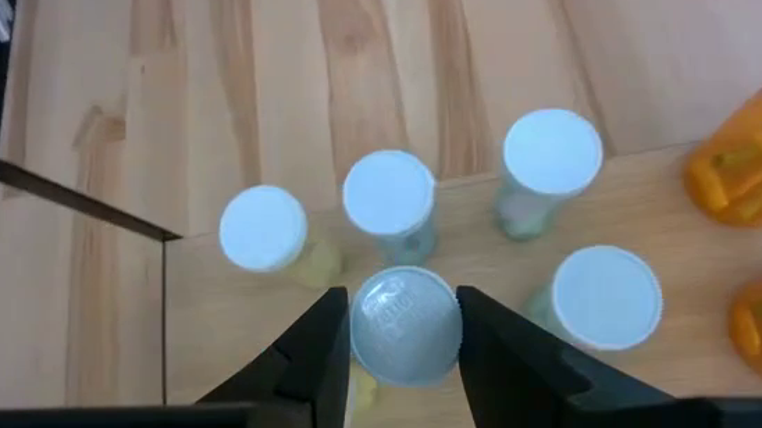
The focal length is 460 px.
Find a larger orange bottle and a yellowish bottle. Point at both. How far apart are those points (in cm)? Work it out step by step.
Larger orange bottle: at (751, 170), depth ≈ 14.4 cm
Yellowish bottle: at (271, 245), depth ≈ 13.3 cm
Offset in the image plane ≈ 15.3 cm
Depth offset = 14.4 - 13.3 = 1.1 cm
Straight-line distance = sqrt(offset in the image plane^2 + depth offset^2) = sqrt(15.3^2 + 1.1^2) = 15.3 cm
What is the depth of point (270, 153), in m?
0.263
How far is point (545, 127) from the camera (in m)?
0.127
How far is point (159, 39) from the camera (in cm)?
30.2
